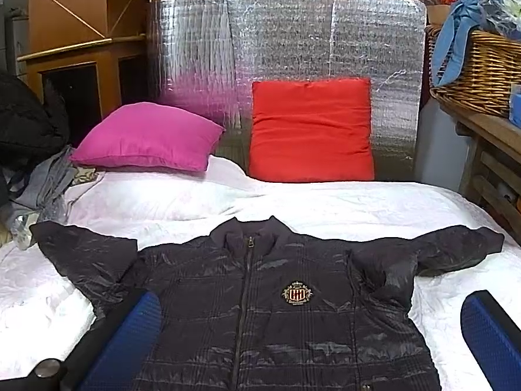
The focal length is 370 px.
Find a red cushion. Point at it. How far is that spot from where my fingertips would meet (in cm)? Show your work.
Where the fingertips would meet: pixel (306, 280), depth ≈ 12.9 cm
Red cushion: pixel (310, 131), depth ≈ 113.3 cm
Ahead = object depth − fingertip depth = 113.3 − 12.9 = 100.4 cm
Right of the fingertips ≈ 2.1 cm
Down from the fingertips ≈ -18.9 cm
Distance = √(ahead² + right² + down²) = √(100.4² + 2.1² + (-18.9)²) = 102.2 cm
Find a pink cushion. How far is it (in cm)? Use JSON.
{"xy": [148, 137], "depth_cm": 86.3}
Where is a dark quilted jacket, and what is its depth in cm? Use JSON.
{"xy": [278, 364], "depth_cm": 42.7}
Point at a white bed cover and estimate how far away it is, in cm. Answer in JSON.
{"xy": [7, 316], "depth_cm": 45.4}
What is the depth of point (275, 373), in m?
0.414
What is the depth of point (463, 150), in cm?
128.7
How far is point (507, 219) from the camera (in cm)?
104.6
